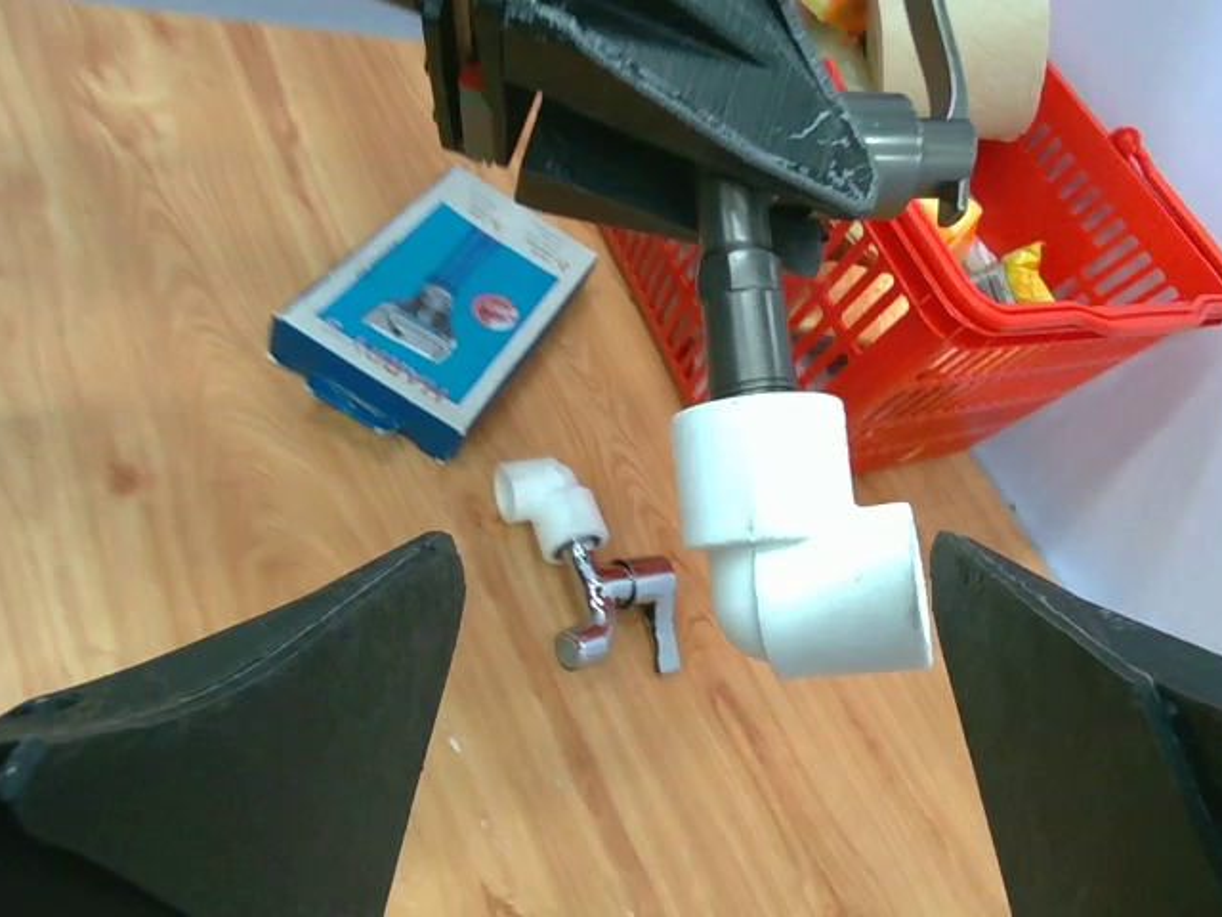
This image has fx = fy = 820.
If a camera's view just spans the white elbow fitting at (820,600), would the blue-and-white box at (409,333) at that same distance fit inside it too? no
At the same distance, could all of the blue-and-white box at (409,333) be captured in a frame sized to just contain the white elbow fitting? no
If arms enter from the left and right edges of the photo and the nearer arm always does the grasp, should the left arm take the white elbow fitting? no
